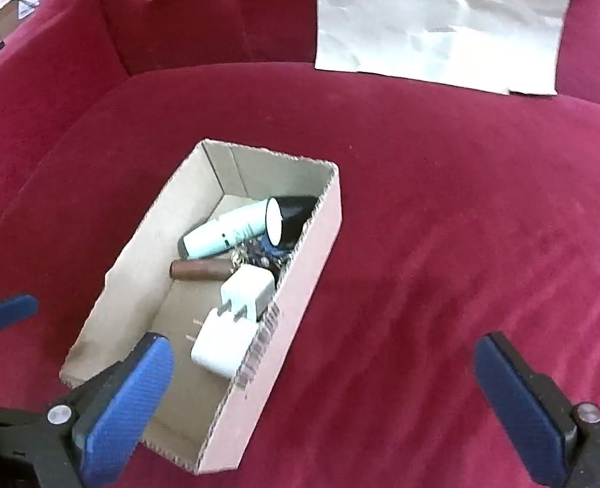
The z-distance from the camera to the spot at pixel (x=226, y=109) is 0.418 m.
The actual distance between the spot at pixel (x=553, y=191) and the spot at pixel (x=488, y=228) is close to 0.085 m.
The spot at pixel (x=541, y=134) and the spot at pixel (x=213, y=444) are 0.399 m apart.
